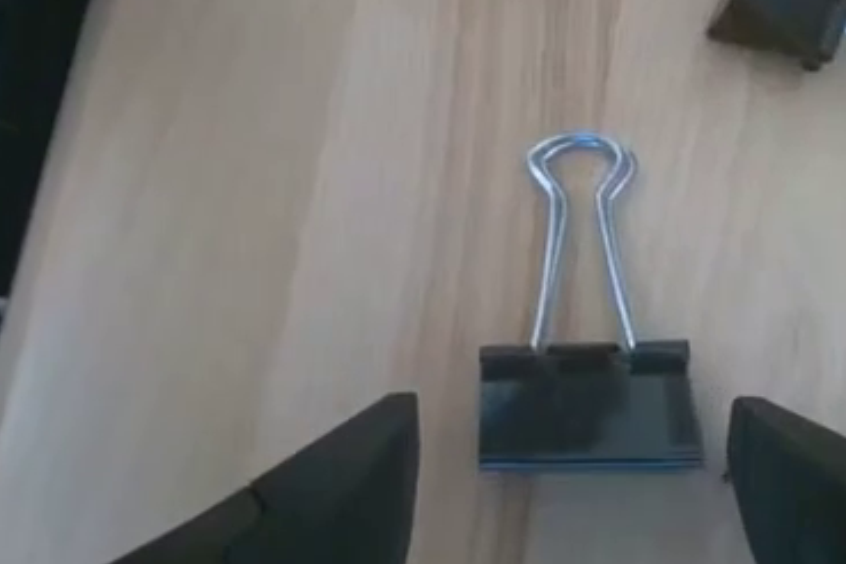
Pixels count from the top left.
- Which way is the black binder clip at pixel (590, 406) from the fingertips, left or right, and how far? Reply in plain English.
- With respect to the gripper tips, the lateral displacement of the black binder clip at pixel (590, 406) is 0.1 centimetres to the right.
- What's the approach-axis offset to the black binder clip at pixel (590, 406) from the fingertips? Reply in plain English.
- Along the tool axis, the black binder clip at pixel (590, 406) sits beyond the tool tip by 0.5 centimetres.
